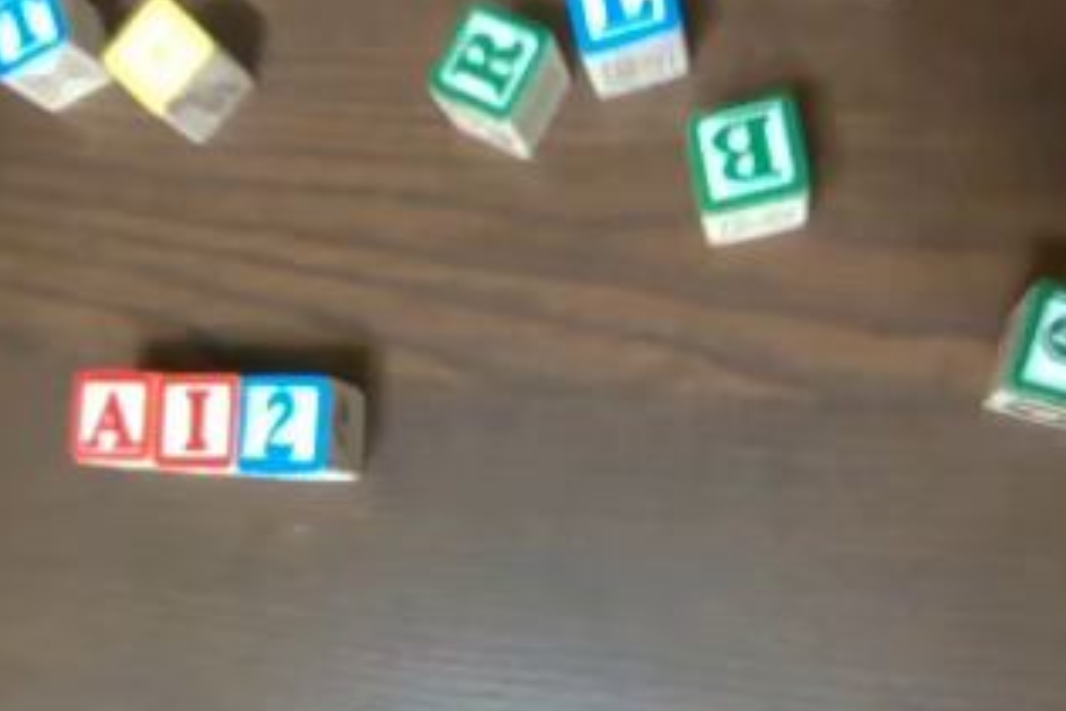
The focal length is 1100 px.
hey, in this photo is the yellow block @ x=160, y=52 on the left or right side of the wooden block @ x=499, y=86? left
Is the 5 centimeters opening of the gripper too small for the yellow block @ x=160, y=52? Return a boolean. False
